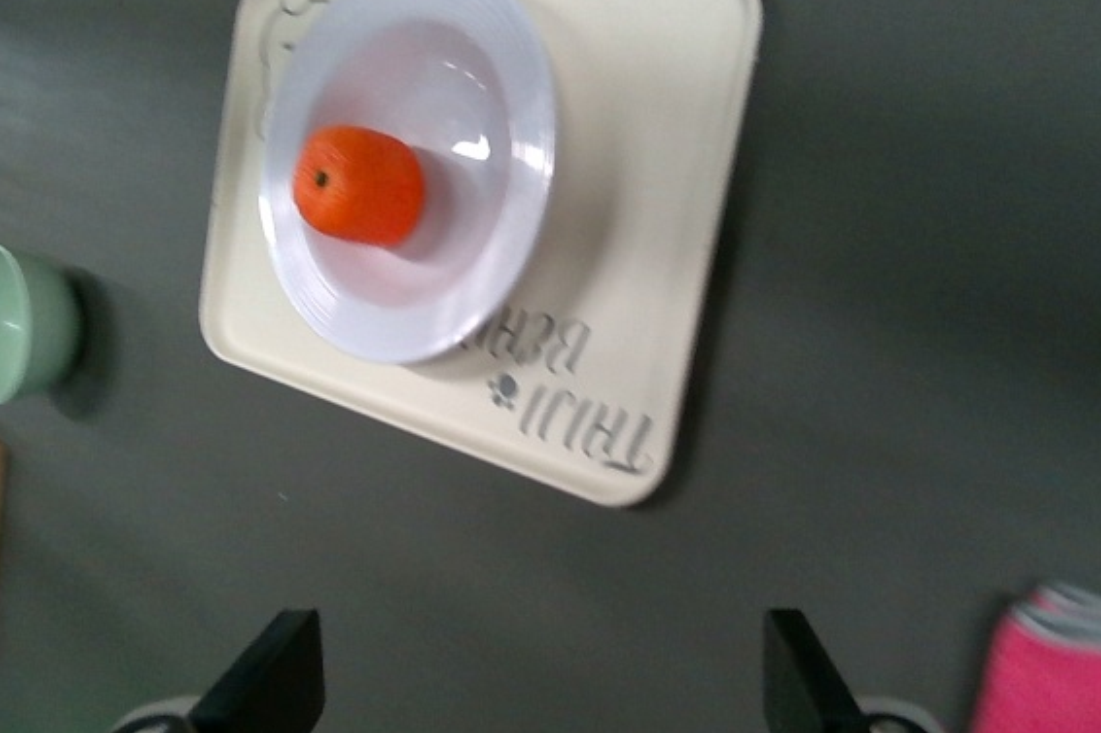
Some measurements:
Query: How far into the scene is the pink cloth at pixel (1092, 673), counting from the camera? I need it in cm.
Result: The pink cloth at pixel (1092, 673) sits about 27 centimetres away.
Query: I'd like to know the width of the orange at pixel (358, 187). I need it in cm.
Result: That'd be about 7 centimetres.
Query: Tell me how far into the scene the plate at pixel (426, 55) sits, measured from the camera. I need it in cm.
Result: About 44 centimetres.
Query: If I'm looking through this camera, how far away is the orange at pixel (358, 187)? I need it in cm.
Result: About 41 centimetres from the camera.
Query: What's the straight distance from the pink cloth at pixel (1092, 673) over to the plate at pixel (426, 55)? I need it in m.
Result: About 0.44 metres apart.
